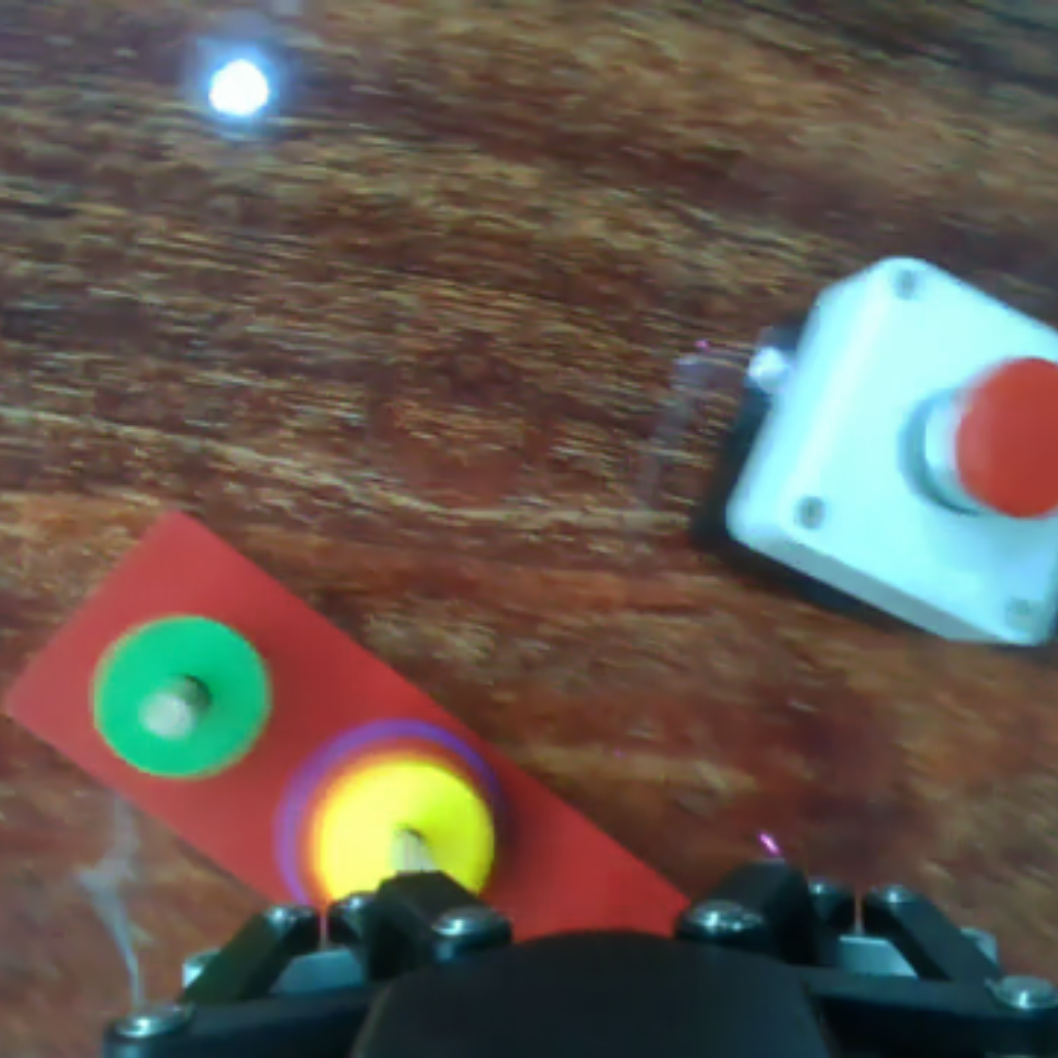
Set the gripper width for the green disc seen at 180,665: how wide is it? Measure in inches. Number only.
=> 1.4
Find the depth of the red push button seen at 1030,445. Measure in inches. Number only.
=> 10.7
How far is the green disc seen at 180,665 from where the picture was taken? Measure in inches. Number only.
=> 11.0
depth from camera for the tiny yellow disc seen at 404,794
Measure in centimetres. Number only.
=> 29.3
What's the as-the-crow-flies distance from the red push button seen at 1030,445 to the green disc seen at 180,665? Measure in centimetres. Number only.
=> 18.2
